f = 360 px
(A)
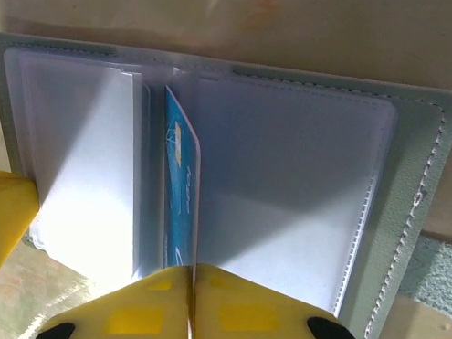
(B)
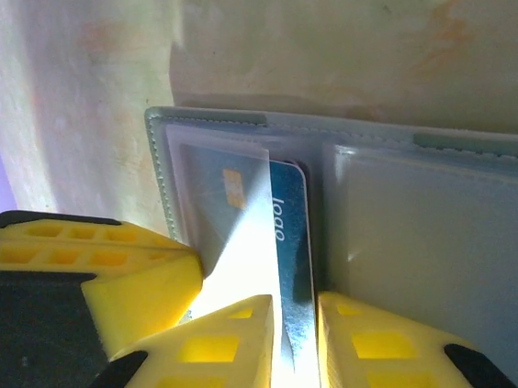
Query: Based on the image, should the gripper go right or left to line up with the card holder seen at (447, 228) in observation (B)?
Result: Right
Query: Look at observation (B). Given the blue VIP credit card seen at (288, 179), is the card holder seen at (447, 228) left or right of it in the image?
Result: Right
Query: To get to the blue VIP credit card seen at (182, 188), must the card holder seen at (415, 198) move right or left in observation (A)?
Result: Left
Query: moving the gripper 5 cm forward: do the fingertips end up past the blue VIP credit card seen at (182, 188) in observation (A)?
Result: Yes
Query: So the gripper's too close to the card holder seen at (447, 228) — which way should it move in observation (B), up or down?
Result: Down
